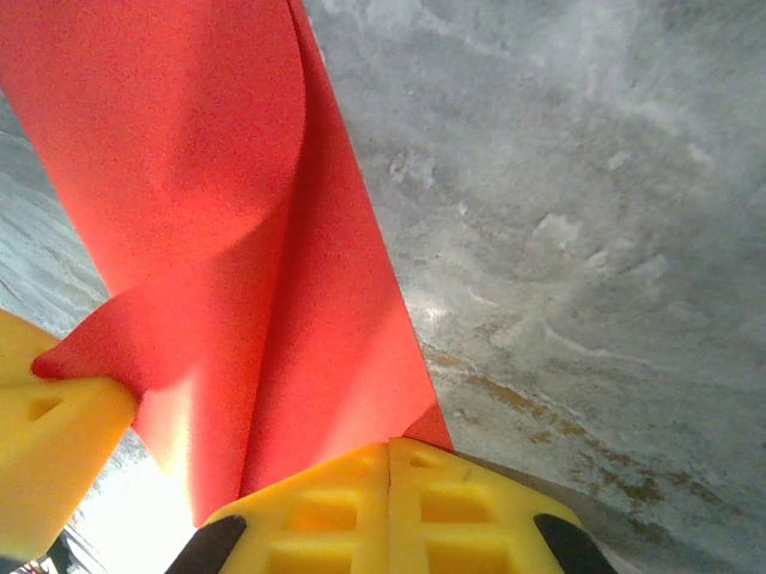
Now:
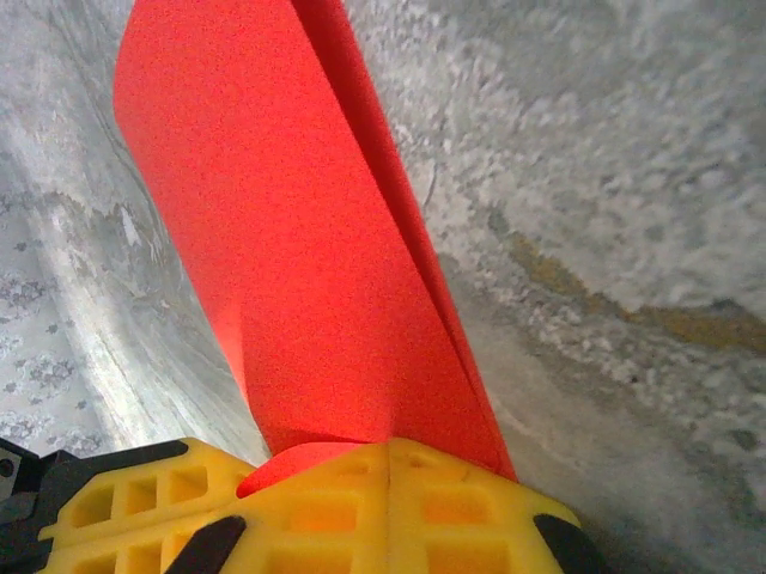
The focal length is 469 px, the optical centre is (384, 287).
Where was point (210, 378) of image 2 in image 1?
[33, 172]
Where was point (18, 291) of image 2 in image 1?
out of view
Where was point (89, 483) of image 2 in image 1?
out of view
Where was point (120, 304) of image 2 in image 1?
out of view
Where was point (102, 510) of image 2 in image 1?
out of view
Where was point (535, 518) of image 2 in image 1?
on the gripper
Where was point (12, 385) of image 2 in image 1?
out of view
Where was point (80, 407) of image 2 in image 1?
out of view
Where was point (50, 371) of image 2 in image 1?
out of view
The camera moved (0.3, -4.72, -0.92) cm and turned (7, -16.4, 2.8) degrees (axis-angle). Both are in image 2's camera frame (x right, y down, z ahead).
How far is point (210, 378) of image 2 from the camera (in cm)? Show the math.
Same point in image 1: (33, 172)
Lens distortion: small
Corrected for the turn = (33, 172) rotated by (-7, 16.4, -2.8) degrees = (211, 255)
Shift in y = 255 − 378 = -123 px
Pixels from centre = 255 − 287 = -32 px
Depth = (focal length × move down − pixels from centre × move ahead) / shift = (469 × (-4.72) − (-32) × (-0.92)) / (-123) = (-2213.68 − 29.44) / (-123) = -2243.12 / (-123) = 18.2 cm
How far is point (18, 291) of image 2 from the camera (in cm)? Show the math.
Same point in image 1: out of view, so can't triangulate
Depth ≈ 60.8 cm
